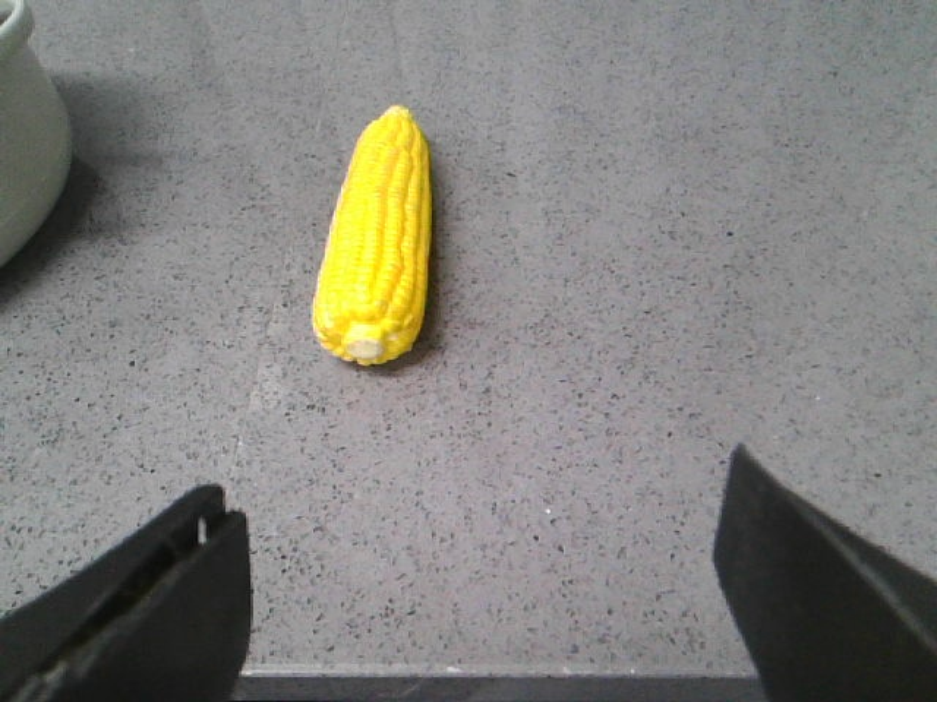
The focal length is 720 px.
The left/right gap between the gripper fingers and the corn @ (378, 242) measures 4.4 cm to the left.
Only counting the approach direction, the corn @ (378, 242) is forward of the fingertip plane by 22.6 cm.
